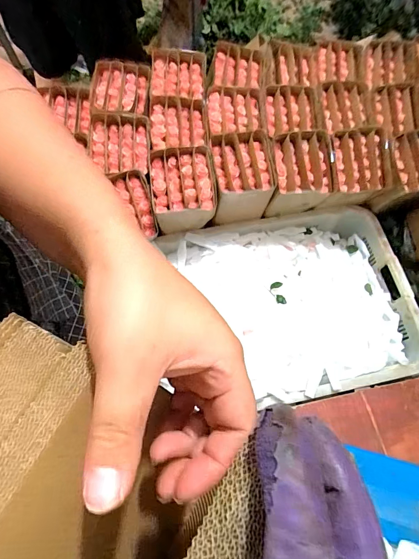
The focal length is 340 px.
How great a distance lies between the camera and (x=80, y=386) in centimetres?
14.9

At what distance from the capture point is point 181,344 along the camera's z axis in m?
0.142

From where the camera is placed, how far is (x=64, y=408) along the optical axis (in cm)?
14.6

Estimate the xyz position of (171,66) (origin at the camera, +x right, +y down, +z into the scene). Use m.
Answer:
(-0.105, -0.585, 0.925)

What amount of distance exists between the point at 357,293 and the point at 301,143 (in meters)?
0.421

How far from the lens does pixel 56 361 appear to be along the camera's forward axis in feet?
0.500

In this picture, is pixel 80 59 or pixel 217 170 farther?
pixel 80 59

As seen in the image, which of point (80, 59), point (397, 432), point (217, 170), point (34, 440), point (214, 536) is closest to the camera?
point (214, 536)

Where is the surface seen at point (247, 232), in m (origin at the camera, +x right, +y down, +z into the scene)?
(0.107, -0.133, 0.952)

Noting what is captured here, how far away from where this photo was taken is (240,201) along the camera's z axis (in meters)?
0.810

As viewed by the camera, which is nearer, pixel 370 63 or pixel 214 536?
pixel 214 536

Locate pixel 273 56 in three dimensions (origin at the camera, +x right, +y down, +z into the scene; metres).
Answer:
(0.183, -0.635, 0.960)

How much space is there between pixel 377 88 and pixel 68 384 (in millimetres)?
1055

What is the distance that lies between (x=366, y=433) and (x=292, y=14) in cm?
214.5

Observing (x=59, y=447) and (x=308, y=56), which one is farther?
(x=308, y=56)

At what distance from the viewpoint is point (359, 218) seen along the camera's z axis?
0.955 metres

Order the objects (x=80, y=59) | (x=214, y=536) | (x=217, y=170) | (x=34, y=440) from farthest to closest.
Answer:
(x=80, y=59) → (x=217, y=170) → (x=34, y=440) → (x=214, y=536)

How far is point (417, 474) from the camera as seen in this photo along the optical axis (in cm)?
28.4

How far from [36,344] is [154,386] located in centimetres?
6.2

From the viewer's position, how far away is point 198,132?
881 mm

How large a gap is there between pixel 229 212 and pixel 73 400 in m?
0.770

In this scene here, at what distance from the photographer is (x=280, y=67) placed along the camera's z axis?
38.34 inches

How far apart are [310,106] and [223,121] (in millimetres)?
245
